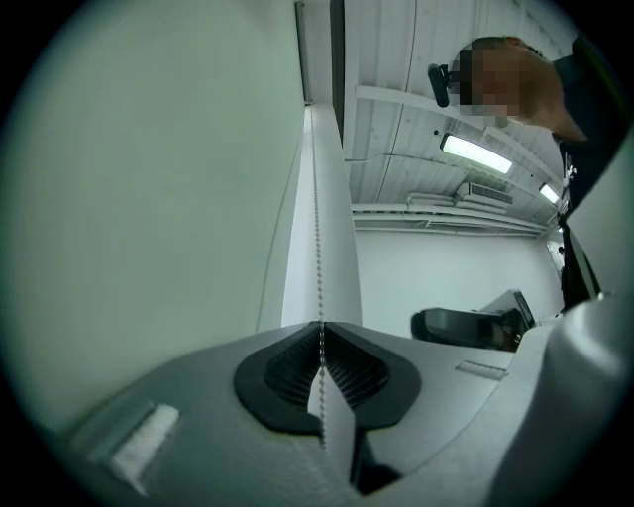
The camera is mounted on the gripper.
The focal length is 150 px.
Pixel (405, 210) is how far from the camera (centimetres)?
165.6
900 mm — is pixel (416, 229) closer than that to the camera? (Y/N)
N
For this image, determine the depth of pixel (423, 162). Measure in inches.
55.6
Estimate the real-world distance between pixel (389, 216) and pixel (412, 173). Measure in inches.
24.5
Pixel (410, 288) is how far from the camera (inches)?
68.1
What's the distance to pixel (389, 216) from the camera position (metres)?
1.794
